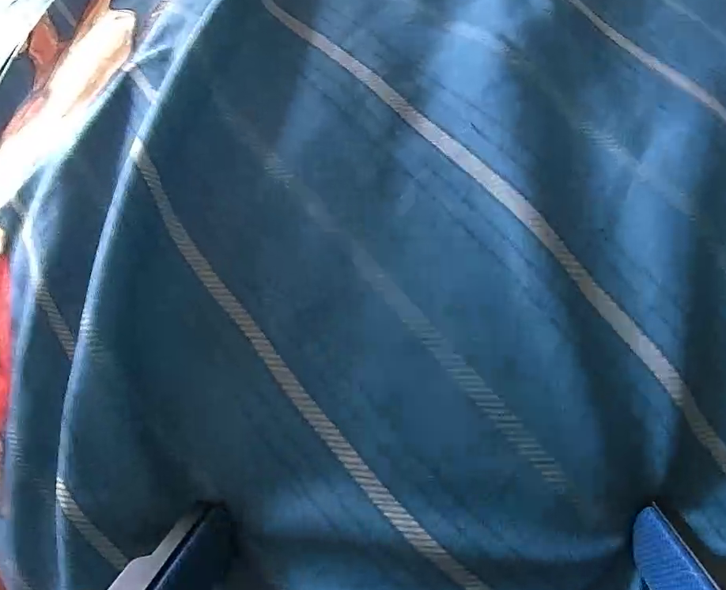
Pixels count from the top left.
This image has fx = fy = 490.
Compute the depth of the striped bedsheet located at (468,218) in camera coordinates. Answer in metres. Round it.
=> 0.10
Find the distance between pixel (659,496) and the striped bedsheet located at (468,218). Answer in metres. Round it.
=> 0.07
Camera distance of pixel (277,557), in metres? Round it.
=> 0.10
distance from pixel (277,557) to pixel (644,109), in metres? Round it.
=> 0.14
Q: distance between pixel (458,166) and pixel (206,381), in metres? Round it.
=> 0.08
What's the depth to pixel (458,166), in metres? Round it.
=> 0.11
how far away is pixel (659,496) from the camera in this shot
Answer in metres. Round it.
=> 0.08
